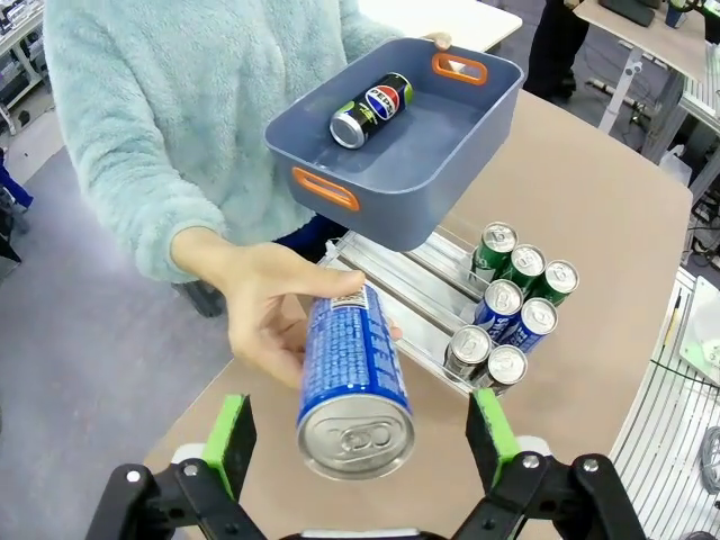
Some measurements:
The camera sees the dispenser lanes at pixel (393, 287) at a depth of 68 cm.
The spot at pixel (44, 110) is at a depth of 266 cm.
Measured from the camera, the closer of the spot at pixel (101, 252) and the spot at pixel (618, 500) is the spot at pixel (618, 500).
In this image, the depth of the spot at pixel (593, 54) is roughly 251 cm.
